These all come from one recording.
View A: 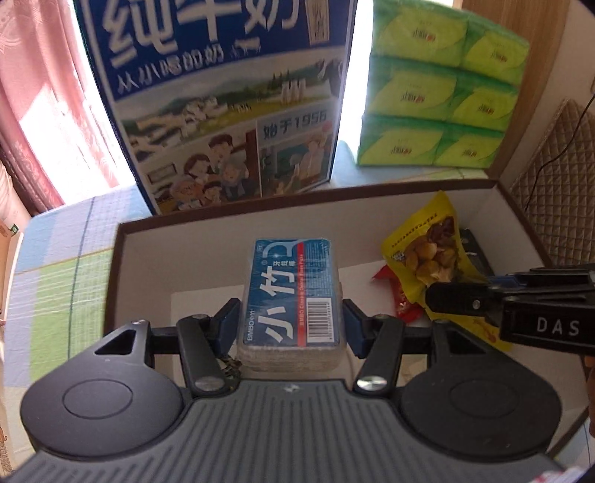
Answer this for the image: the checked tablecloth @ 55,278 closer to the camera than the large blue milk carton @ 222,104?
no
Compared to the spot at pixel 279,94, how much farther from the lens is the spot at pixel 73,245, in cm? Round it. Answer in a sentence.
How much farther the spot at pixel 73,245 is than the spot at pixel 279,94 from the camera: 7 centimetres.
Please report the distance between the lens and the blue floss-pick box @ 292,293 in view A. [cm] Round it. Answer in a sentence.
Judging by eye, the blue floss-pick box @ 292,293 in view A is 14 centimetres from the camera.
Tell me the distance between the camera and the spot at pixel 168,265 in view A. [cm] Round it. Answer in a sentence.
The distance between the lens and the spot at pixel 168,265 in view A is 22 centimetres.
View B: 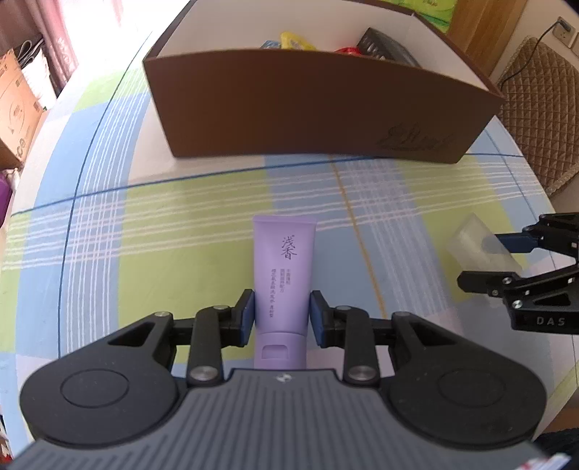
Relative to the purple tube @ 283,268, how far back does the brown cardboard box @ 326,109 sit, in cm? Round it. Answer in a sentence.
The distance from the camera to the brown cardboard box @ 326,109 exceeds that to the purple tube @ 283,268 by 6 centimetres.
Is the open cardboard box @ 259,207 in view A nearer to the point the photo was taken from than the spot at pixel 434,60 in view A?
yes
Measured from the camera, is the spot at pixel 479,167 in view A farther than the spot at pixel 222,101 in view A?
yes
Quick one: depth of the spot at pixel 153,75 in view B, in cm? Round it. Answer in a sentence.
The spot at pixel 153,75 in view B lies at roughly 17 centimetres from the camera.
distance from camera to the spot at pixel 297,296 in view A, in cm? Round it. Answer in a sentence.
Seen from the camera, the spot at pixel 297,296 in view A lies at a depth of 14 centimetres.
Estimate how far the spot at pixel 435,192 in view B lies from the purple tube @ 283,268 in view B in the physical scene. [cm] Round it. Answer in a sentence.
Between the purple tube @ 283,268 in view B and the spot at pixel 435,192 in view B, the distance is 22 centimetres.
